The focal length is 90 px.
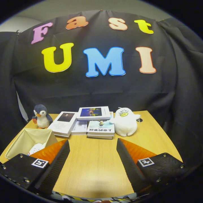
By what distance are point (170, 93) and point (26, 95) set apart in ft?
5.39

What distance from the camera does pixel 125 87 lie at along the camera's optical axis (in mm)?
863

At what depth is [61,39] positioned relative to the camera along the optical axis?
0.64m

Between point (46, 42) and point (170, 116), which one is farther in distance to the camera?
point (170, 116)

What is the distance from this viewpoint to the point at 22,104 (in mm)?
880

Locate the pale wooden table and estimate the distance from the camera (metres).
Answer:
(93, 166), 0.347 metres

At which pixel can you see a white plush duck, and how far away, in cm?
(124, 121), 53.7 cm

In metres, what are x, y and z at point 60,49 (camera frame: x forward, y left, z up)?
(0.683, 0.374, 0.567)

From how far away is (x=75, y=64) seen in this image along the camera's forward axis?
760 millimetres

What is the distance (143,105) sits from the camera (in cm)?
90.7

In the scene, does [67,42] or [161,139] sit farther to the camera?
[67,42]

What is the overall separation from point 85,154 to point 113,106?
62.9 cm

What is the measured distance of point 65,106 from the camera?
934 mm

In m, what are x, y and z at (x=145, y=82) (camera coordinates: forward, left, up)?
(0.829, -0.439, 0.214)

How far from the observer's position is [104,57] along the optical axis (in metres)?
0.74

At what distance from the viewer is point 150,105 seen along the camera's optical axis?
889 millimetres

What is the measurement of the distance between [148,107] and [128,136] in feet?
1.67

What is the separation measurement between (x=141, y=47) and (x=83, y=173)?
115.5 centimetres

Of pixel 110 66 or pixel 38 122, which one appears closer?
pixel 38 122
